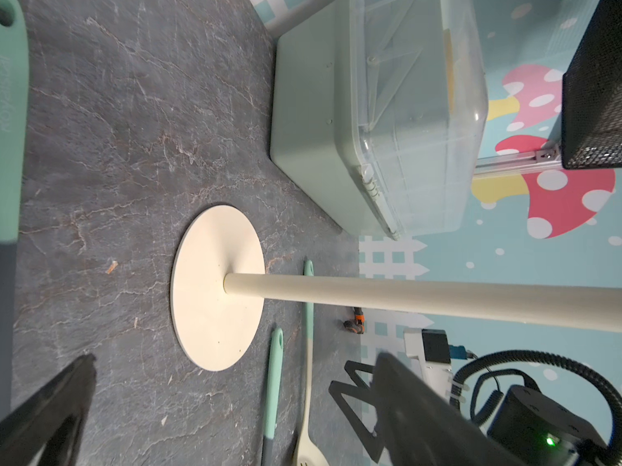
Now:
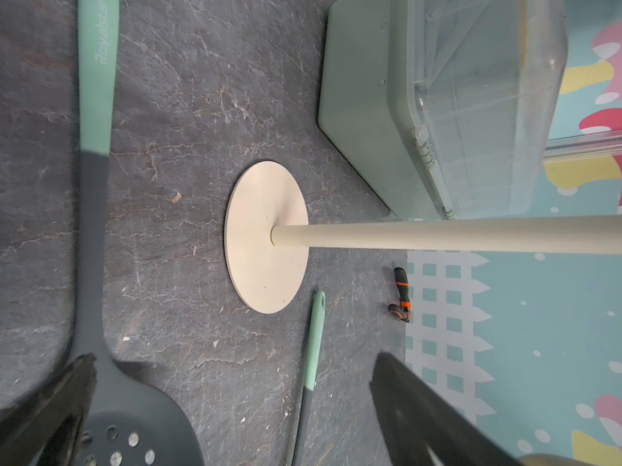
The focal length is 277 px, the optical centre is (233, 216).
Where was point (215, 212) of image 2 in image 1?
[160, 273]
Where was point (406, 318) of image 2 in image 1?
[360, 331]
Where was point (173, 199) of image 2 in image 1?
[107, 270]
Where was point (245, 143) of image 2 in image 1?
[193, 189]
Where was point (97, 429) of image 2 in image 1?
out of view
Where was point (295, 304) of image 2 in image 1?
[253, 349]
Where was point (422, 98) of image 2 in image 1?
[366, 139]
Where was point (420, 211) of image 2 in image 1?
[369, 230]
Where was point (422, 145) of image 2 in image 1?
[368, 181]
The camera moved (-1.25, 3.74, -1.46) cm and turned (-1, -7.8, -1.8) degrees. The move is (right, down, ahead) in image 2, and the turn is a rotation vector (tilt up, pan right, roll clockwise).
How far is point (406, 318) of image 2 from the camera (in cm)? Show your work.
Match in image 1: (360, 331)
Lens distortion: small, but non-square pixels can throw off triangulation
Depth by eye: about 62.5 cm
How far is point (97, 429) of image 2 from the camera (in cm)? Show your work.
Match in image 1: out of view, so can't triangulate
Depth by eye: about 14.9 cm
